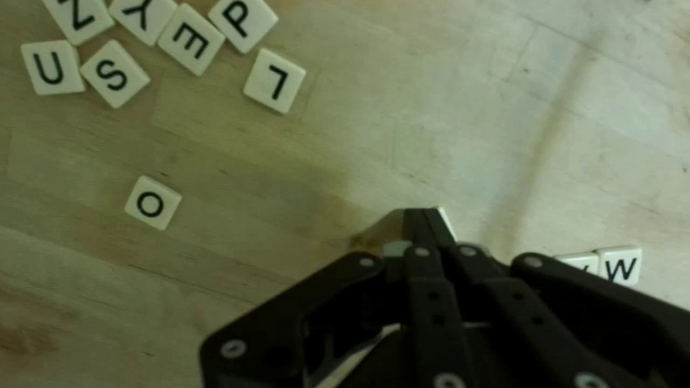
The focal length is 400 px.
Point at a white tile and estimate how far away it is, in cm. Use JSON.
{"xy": [276, 76], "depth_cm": 15.1}
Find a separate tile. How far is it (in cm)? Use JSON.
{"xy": [243, 18], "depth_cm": 14.4}
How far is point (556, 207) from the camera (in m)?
0.174
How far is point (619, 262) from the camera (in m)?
0.180
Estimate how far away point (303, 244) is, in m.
0.180
